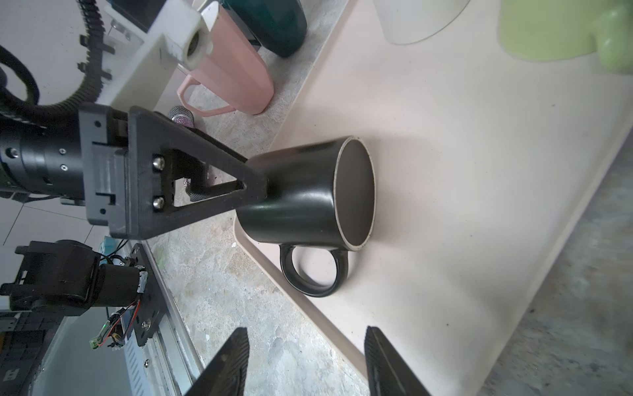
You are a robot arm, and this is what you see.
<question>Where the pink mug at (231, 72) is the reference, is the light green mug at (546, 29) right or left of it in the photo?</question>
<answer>Right</answer>
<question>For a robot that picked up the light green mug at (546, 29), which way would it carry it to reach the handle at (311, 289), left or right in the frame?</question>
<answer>Left</answer>
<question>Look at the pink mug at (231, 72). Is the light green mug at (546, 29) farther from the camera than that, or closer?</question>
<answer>Closer</answer>
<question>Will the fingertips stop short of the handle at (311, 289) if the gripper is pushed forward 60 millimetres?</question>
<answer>Yes</answer>
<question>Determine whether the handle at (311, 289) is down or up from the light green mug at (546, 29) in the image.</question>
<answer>Down</answer>
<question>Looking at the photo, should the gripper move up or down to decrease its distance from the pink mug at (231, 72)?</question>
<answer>Up</answer>
